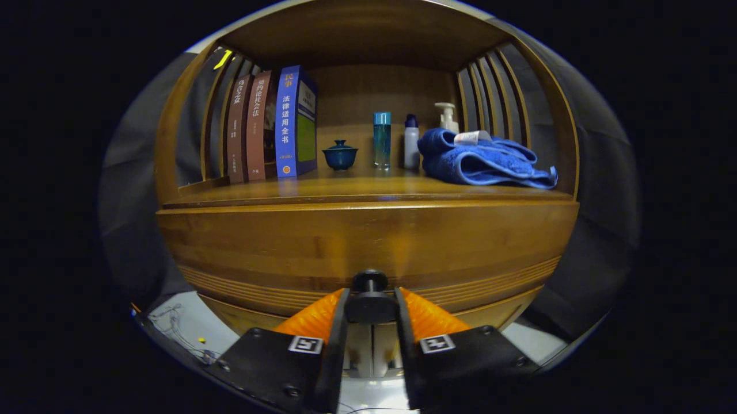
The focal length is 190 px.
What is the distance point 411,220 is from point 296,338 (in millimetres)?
114

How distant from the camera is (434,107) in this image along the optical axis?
439 mm

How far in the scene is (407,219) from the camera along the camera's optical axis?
0.14 m

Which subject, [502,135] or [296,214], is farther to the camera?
[502,135]

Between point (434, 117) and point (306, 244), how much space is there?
0.52 m

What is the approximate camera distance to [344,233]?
13.7 centimetres

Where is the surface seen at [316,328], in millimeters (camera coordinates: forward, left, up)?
(84, 32, -73)

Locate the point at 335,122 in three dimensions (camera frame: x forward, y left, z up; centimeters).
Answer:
(45.1, 10.1, 28.9)

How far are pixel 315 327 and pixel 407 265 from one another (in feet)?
0.30

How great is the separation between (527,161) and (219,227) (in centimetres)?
36.9

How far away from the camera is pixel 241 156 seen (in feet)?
0.93

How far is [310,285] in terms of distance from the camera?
15.0 cm

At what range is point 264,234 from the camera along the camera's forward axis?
0.14 m

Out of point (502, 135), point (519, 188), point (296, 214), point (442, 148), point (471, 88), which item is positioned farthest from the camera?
point (471, 88)

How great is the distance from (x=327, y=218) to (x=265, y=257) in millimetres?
74

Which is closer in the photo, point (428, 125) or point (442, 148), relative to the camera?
point (442, 148)

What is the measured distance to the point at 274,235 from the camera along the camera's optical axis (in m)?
0.14

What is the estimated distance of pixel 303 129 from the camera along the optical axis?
13.87 inches

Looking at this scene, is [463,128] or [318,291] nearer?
[318,291]

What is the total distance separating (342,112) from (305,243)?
1.511 ft

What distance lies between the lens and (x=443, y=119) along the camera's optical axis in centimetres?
37.3

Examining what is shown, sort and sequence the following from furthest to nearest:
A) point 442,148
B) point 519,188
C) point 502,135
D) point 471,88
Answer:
point 471,88
point 502,135
point 442,148
point 519,188

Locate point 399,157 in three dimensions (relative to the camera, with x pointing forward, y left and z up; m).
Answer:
(0.485, -0.073, 0.178)
